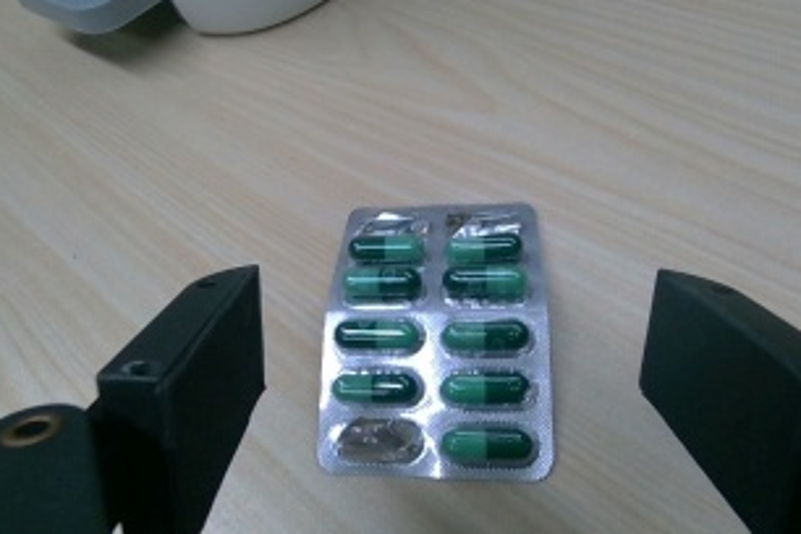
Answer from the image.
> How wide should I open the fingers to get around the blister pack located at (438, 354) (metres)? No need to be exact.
roughly 0.05m
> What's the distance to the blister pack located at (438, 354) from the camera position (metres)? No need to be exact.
That's 0.14m.
